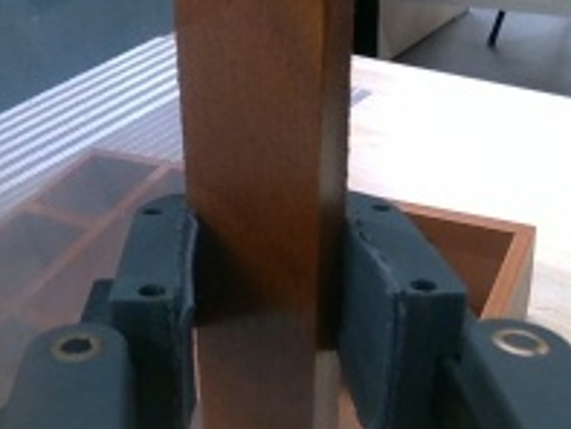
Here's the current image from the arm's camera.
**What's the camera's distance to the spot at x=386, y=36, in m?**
2.01

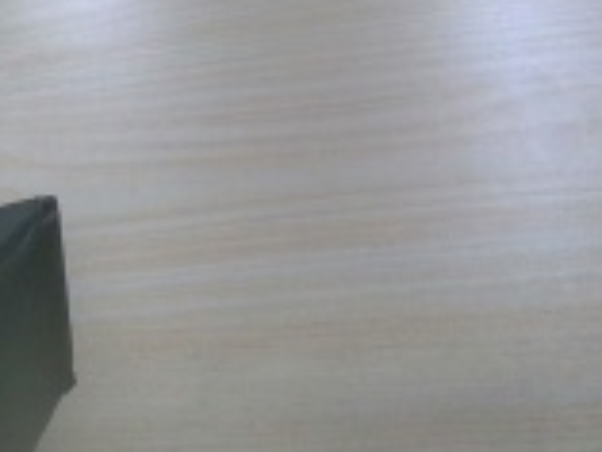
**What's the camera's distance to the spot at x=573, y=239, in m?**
0.18

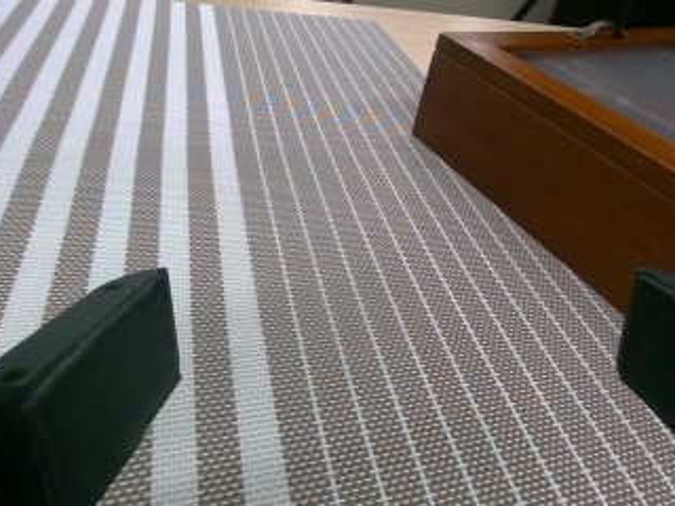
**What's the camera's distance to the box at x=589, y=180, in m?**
0.19

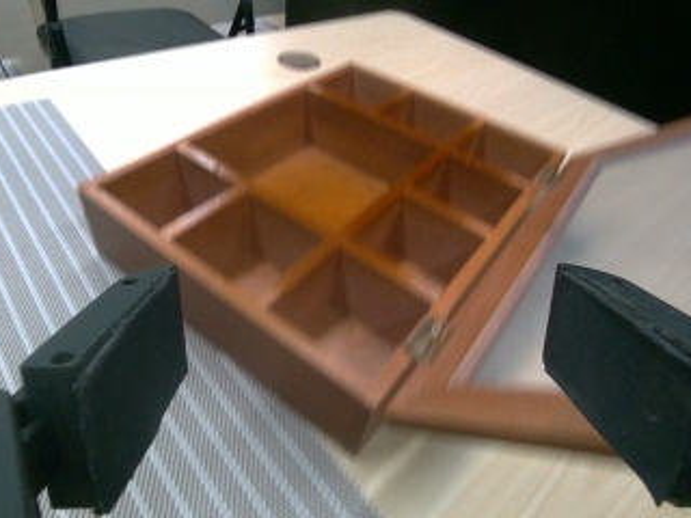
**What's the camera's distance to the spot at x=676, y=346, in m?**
0.07

